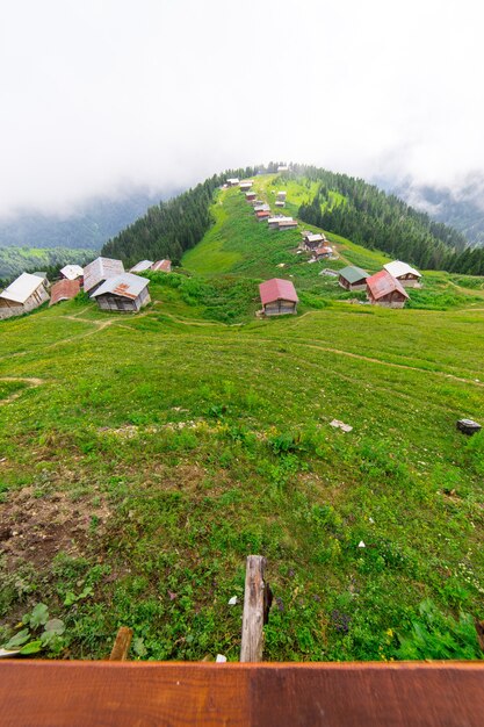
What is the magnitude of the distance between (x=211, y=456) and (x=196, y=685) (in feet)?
28.4

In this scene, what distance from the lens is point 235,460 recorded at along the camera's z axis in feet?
32.8

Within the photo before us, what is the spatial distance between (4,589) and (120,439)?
16.6 feet

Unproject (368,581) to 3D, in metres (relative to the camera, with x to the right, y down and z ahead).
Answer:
(2.91, 5.00, 7.08)

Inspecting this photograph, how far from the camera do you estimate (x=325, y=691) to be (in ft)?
4.63

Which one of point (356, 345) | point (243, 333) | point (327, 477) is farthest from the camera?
point (243, 333)

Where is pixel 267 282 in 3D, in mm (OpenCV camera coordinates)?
(4068, -12851, 49031)

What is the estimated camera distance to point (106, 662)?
1.55 m

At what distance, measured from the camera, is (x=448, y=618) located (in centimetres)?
615

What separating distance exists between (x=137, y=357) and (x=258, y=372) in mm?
8043

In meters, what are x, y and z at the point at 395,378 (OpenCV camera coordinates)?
(9.87, 0.93, 19.83)

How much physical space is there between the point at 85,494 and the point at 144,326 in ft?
99.7

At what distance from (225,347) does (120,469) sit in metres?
15.3

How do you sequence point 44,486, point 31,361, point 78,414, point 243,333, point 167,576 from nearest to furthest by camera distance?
point 167,576, point 44,486, point 78,414, point 31,361, point 243,333

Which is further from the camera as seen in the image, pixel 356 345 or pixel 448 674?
pixel 356 345

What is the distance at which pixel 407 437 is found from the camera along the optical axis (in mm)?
13414

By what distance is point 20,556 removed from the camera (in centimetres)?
633

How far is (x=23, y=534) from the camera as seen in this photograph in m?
6.84

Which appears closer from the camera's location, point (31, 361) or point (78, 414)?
point (78, 414)

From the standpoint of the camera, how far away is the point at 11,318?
2473 inches

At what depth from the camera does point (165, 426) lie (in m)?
11.5

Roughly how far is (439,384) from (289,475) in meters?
14.5

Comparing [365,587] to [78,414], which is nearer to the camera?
[365,587]
